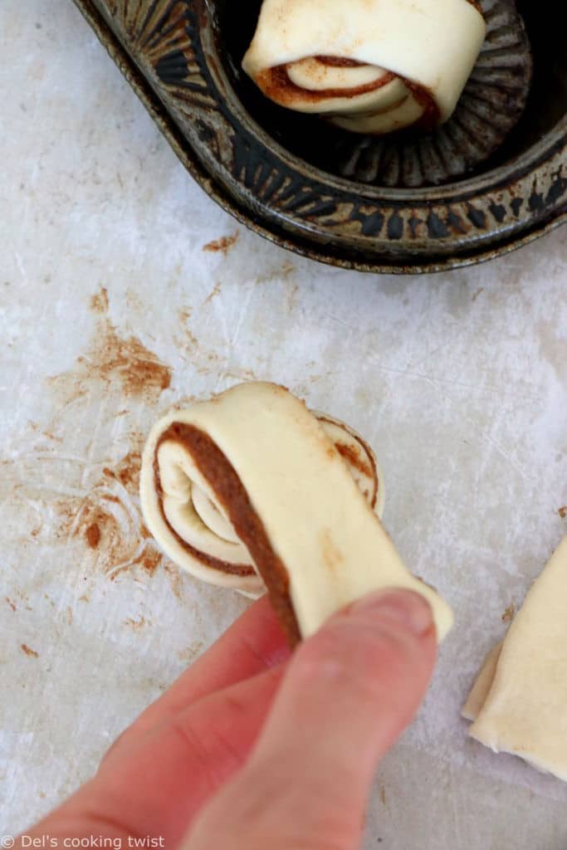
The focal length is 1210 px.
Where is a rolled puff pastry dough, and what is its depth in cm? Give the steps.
Location: (271, 507)
Opposite edges: (158, 423), (444, 635)
Size in the image = sqrt((444 - 158)^2 + (635 - 423)^2) = 356 px
Physical size ≈ 6.2 cm
Distance = focal length * physical size / size in the image = 1210 * 6.2 / 356 = 21.1 cm
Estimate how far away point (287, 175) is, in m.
0.241
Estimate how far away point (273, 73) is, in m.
0.245
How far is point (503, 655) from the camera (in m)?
0.255
